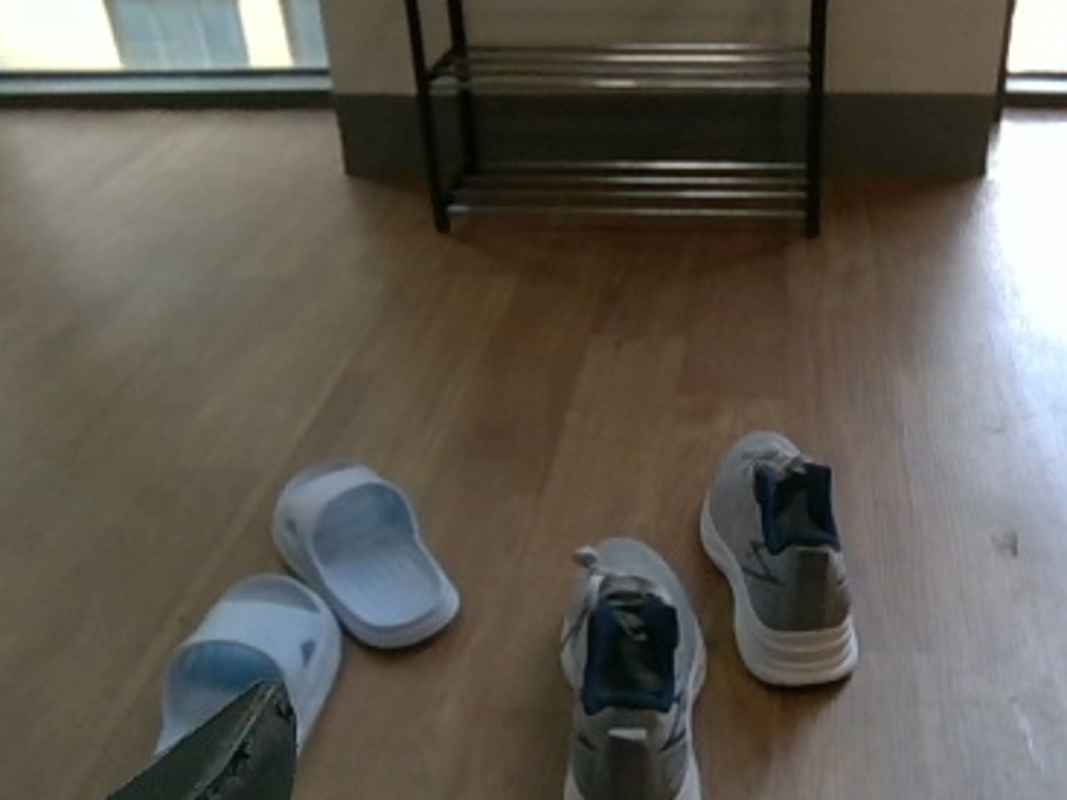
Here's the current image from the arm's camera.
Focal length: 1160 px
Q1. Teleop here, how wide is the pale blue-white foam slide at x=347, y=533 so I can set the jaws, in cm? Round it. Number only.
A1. 9

